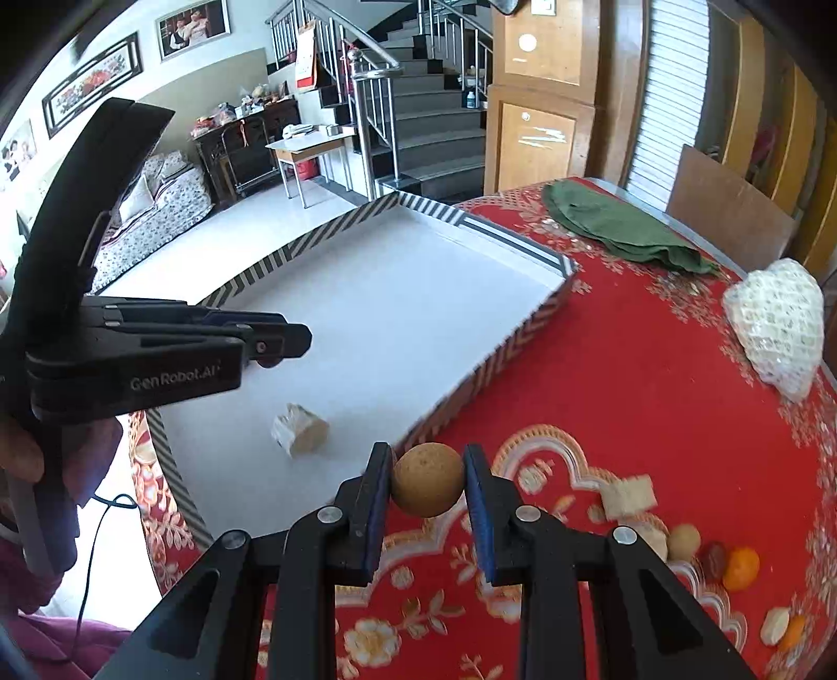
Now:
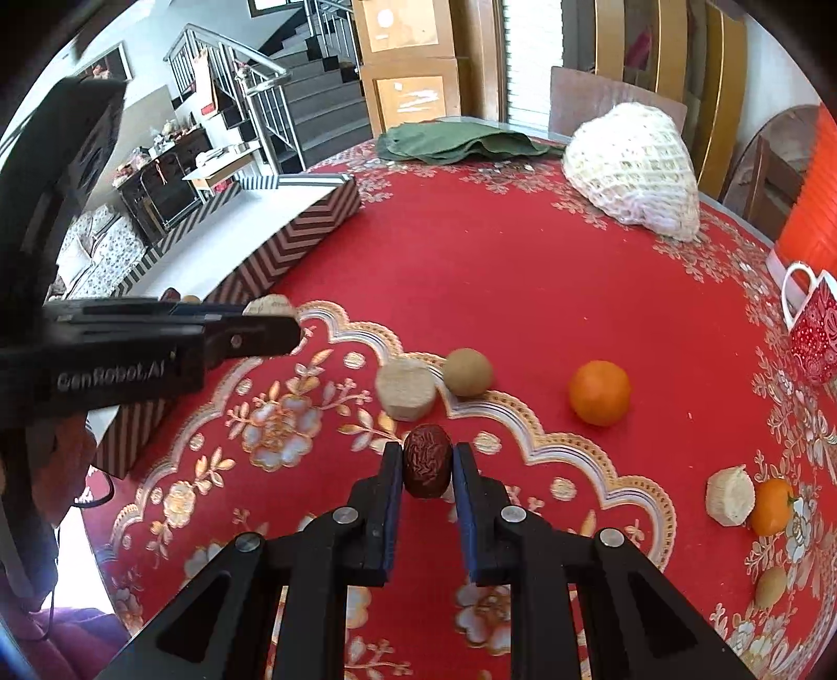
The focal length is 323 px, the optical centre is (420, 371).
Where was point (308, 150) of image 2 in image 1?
[402, 150]
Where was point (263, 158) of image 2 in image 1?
[355, 146]
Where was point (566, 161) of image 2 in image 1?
[736, 303]
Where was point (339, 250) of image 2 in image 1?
[559, 357]
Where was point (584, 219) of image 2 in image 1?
[739, 371]
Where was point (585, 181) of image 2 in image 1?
[749, 334]
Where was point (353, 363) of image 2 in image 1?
[596, 518]
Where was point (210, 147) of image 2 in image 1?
[299, 121]
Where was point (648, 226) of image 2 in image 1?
[778, 387]
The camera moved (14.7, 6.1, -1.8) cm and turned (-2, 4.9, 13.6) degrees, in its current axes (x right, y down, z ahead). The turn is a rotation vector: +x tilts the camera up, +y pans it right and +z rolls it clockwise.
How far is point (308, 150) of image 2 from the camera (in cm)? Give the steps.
In image 1: (402, 150)
Lens distortion: too large to triangulate
Depth ~ 176.4 cm
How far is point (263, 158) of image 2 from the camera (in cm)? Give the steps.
In image 1: (355, 146)
Lens distortion: too large to triangulate
Depth ~ 171.5 cm
